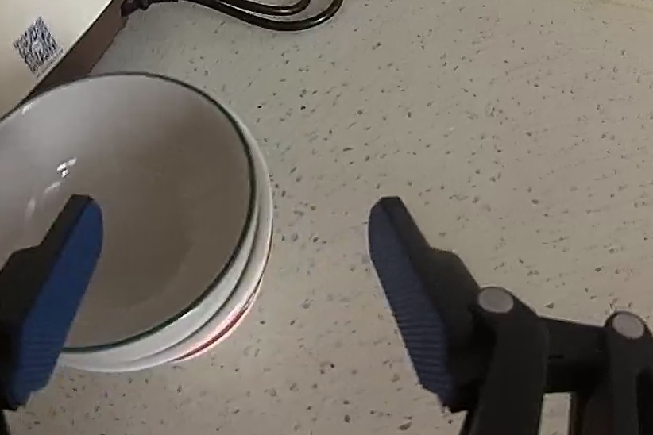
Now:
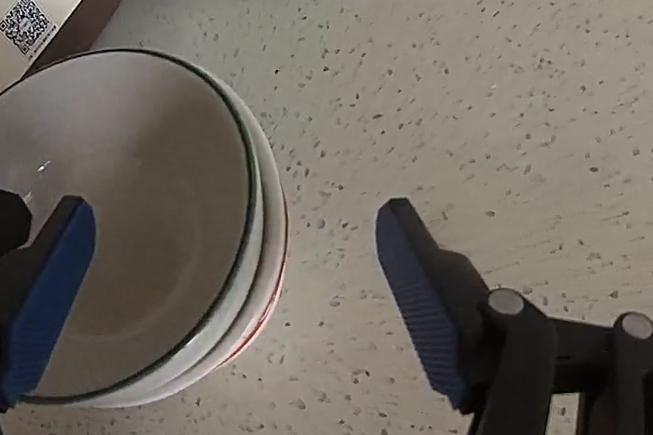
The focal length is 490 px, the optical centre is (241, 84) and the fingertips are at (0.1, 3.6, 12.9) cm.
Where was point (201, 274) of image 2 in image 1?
[191, 272]
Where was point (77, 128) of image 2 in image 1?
[89, 137]
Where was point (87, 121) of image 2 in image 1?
[100, 132]
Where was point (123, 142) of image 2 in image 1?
[132, 152]
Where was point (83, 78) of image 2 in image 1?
[100, 95]
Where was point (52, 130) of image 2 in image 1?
[66, 138]
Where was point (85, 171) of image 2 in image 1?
[94, 175]
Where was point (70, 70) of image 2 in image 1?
[89, 87]
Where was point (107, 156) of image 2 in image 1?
[116, 163]
